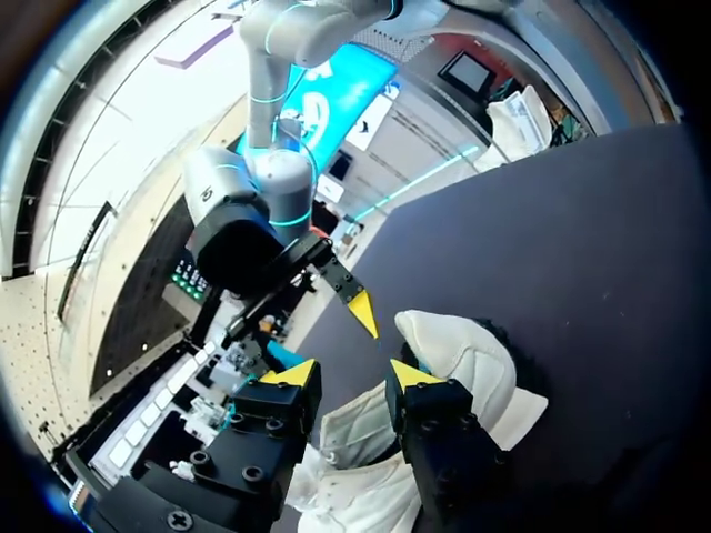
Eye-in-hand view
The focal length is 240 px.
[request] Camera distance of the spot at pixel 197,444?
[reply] 305.0 centimeters.
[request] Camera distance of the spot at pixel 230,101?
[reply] 413.3 centimeters.
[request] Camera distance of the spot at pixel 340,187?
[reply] 541.2 centimeters.
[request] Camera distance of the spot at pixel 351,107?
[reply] 114.0 centimeters.
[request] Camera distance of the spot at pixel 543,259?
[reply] 18.2 centimeters.
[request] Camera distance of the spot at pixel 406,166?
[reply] 403.0 centimeters.
